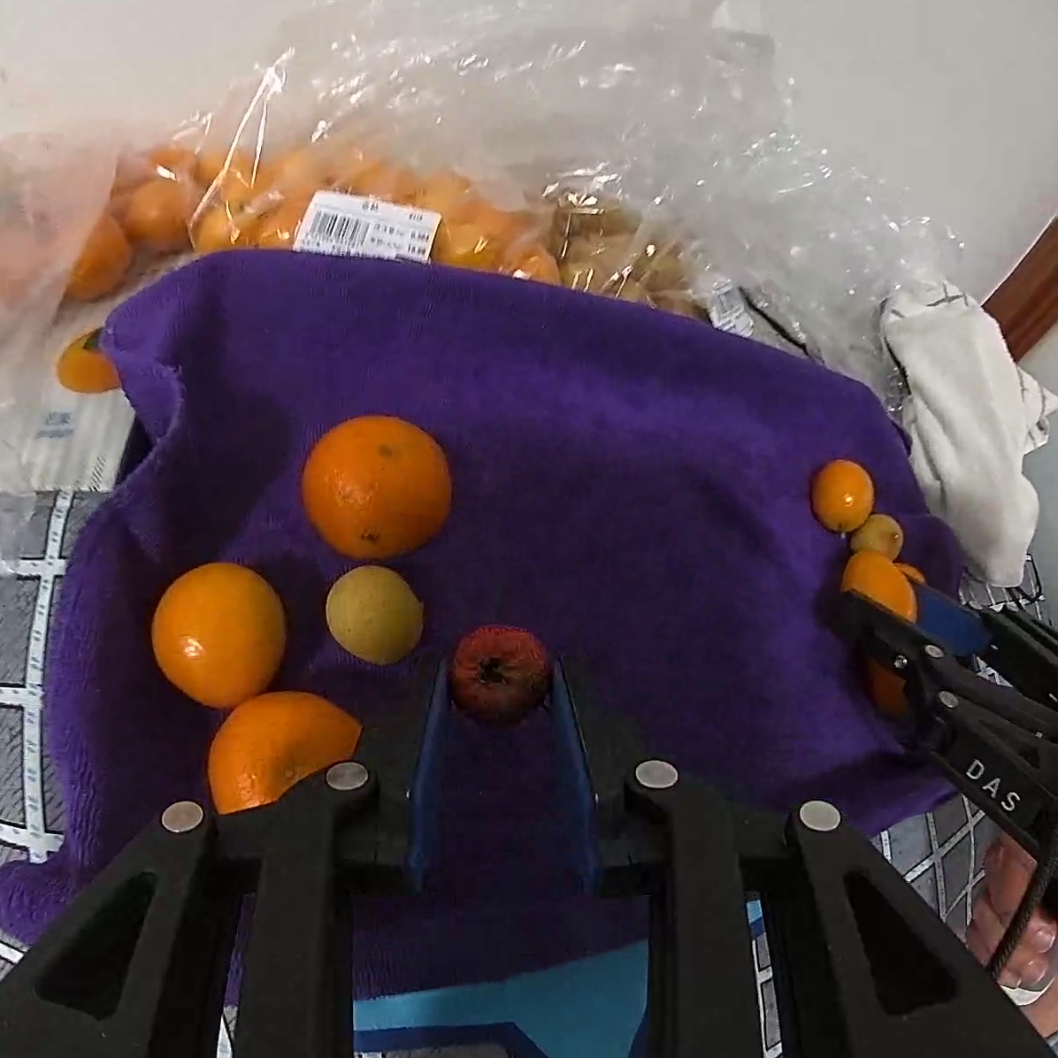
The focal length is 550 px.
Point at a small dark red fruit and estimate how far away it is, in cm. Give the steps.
Position in the image: (499, 676)
Opposite edges: (490, 724), (509, 627)
Size in pixels = sqrt((509 - 490)**2 + (724 - 627)**2) = 99 px
Actual size ~ 2.2 cm
Distance = focal length * actual size / size in pixels = 550 * 2.2 / 99 = 12.2 cm
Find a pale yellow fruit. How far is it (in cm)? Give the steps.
Position in the image: (371, 608)
Opposite edges: (343, 647), (406, 583)
Size in pixels = sqrt((406 - 343)**2 + (647 - 583)**2) = 90 px
Actual size ~ 2.3 cm
Distance = focal length * actual size / size in pixels = 550 * 2.3 / 90 = 14.1 cm
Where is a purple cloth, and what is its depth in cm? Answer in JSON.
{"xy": [632, 456], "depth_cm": 20.3}
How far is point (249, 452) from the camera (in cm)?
15.4
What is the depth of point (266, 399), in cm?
16.3
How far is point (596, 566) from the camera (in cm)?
17.6
